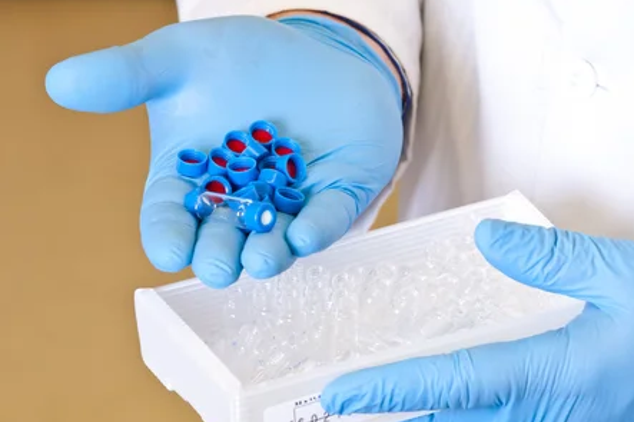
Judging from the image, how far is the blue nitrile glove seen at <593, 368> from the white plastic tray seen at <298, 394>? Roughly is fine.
0.11 m
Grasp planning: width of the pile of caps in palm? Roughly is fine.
0.05 m
